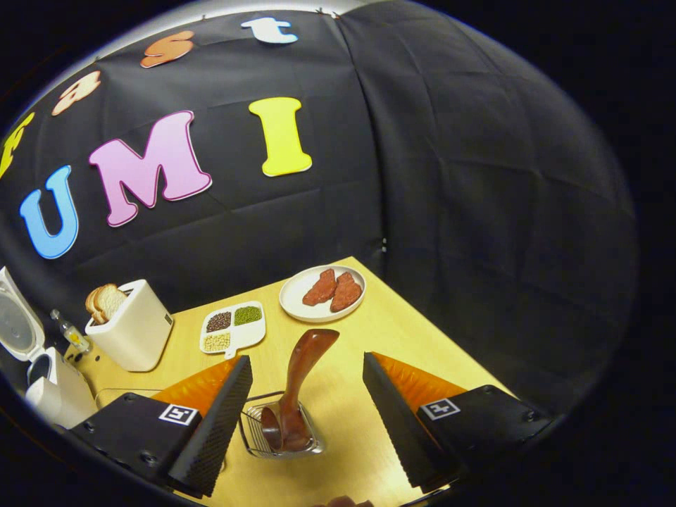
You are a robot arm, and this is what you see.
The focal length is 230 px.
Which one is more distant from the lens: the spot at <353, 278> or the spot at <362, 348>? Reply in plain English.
Given the spot at <353, 278> and the spot at <362, 348>, the farther one from the lens is the spot at <353, 278>.
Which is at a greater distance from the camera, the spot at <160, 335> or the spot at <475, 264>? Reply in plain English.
When the spot at <160, 335> and the spot at <475, 264> are compared by camera distance, the farther is the spot at <475, 264>.
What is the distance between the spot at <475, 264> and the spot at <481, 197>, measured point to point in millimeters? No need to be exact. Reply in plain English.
The actual distance between the spot at <475, 264> and the spot at <481, 197> is close to 250 millimeters.
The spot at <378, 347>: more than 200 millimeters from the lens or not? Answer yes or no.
yes
